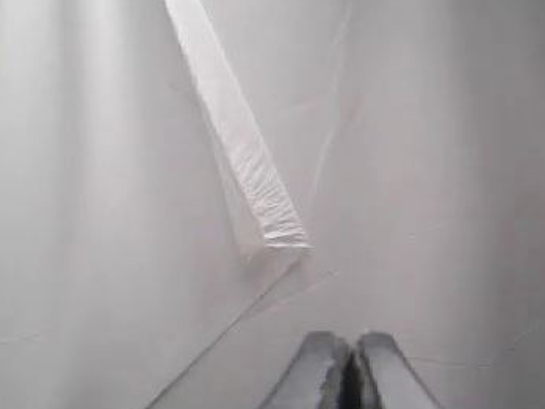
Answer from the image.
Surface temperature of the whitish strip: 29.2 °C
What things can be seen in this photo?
A pale grey-white surface with creases and lines, a whitish strip, and a pair of grey gripper fingers are in view.
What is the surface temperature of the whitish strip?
29.2 °C
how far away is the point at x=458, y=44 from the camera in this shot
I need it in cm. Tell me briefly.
That's 111.3 cm.
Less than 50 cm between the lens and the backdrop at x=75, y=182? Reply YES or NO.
NO
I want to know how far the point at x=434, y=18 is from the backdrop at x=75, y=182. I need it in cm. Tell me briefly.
I'd say 56.4 cm.
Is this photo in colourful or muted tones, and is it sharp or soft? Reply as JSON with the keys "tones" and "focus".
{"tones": "muted", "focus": "soft"}
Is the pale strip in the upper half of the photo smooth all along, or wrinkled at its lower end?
The strip is wrinkled at its lower end.
